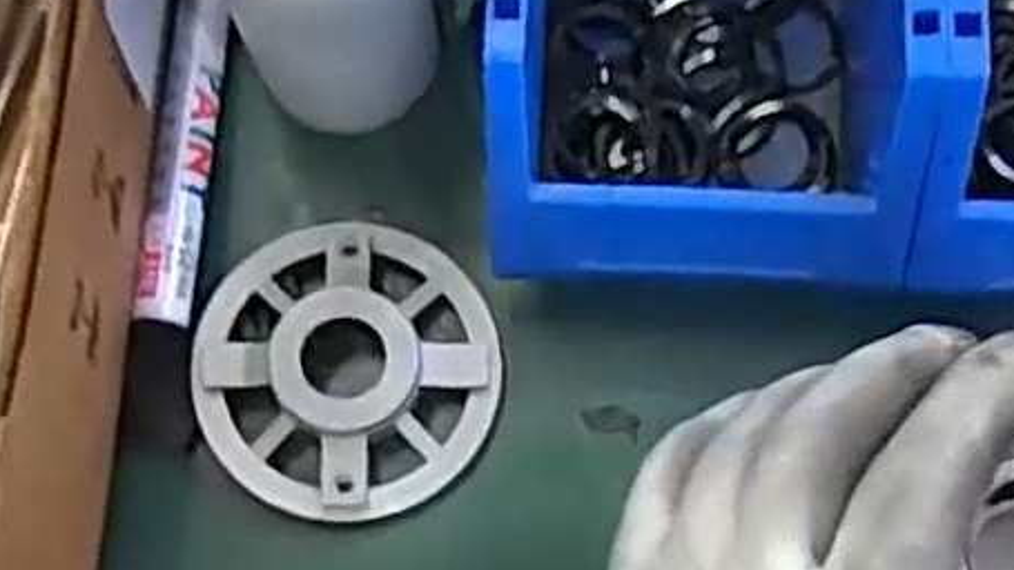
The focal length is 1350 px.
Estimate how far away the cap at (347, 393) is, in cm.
35.4
